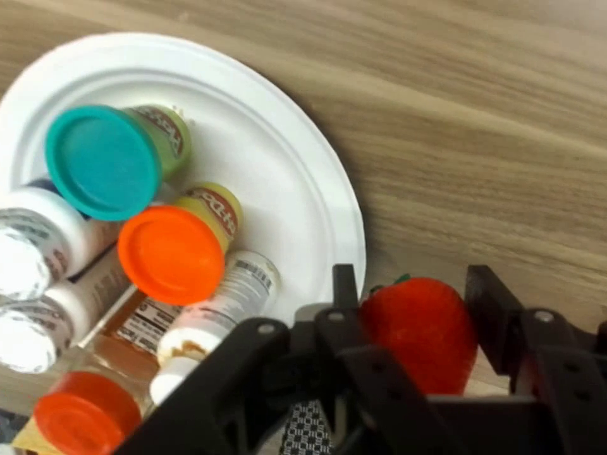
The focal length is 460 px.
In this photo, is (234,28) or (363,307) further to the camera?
(234,28)

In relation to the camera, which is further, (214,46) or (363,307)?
(214,46)

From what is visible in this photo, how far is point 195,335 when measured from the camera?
212 mm

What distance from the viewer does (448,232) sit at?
247 millimetres

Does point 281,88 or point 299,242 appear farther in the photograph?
point 299,242

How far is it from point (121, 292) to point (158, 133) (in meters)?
0.096

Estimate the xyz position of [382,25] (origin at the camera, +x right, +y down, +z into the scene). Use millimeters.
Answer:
(36, -91, 209)

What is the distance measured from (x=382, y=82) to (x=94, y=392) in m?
0.191

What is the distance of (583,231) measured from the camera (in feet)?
0.759

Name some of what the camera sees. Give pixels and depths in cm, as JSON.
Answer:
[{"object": "white plate", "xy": [282, 164], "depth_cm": 24.5}, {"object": "orange-lidded Play-Doh tub", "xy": [172, 256], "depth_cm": 22.0}, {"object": "teal-lidded Play-Doh tub", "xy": [103, 163], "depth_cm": 20.9}]

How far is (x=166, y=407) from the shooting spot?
92 millimetres

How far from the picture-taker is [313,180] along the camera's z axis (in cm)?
23.2

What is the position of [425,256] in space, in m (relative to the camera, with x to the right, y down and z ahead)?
(0.068, 0.017, 0.257)

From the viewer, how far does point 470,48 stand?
0.205m

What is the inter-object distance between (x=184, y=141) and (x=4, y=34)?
10.9 centimetres

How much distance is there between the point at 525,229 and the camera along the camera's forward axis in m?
0.238

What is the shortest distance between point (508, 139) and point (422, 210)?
5.5cm

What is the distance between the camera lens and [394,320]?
5.72 inches
